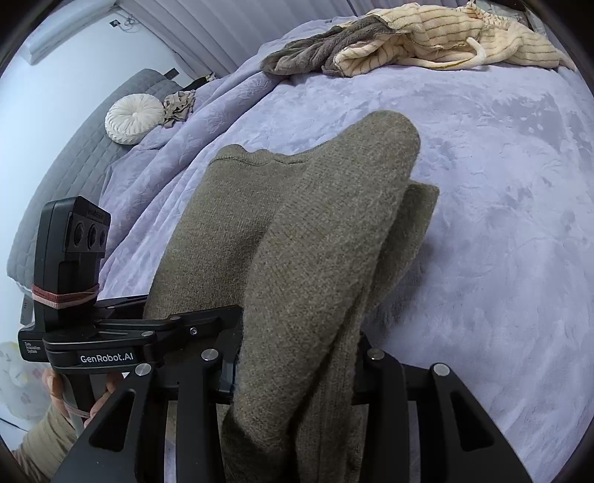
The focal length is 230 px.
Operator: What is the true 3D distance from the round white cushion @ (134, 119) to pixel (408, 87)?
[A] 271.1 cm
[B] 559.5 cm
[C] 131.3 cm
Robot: C
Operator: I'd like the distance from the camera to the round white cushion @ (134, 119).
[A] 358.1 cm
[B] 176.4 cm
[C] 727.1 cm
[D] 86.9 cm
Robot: D
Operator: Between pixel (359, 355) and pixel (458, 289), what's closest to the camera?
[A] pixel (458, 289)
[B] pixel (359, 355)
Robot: B
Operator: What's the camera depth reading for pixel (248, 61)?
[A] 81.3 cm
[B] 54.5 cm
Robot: A
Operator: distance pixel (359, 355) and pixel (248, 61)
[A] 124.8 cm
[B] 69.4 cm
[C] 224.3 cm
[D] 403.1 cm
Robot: A
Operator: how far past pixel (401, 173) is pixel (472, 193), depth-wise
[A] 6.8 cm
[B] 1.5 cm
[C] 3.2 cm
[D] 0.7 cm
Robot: A
